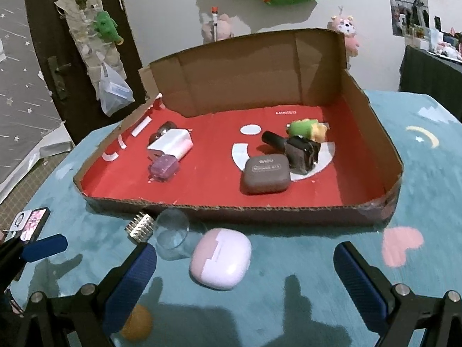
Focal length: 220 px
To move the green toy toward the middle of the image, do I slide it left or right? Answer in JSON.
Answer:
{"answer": "left"}
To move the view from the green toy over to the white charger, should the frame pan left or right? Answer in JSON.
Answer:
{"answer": "left"}
